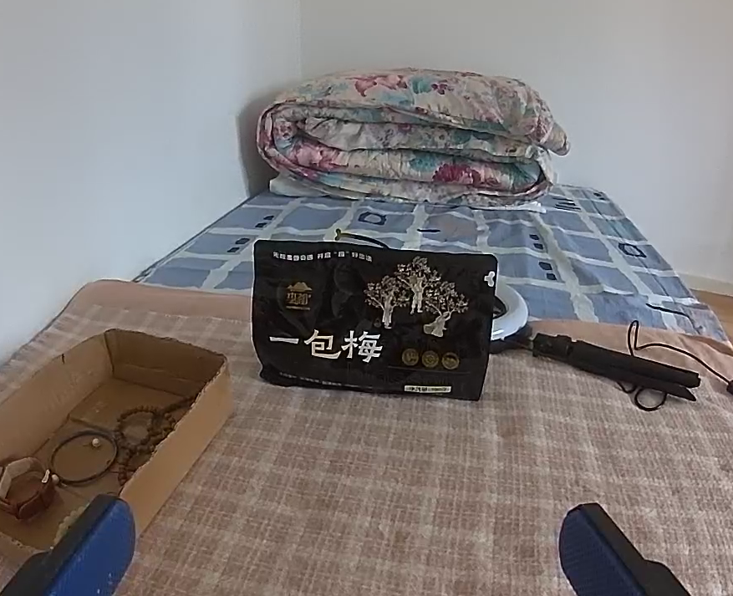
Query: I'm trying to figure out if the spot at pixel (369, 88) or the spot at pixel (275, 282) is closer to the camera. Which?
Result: the spot at pixel (275, 282)
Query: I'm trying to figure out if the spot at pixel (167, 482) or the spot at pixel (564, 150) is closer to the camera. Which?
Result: the spot at pixel (167, 482)
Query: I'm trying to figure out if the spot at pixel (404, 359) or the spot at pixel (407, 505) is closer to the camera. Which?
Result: the spot at pixel (407, 505)
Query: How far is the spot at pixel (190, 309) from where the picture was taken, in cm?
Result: 67.3 centimeters
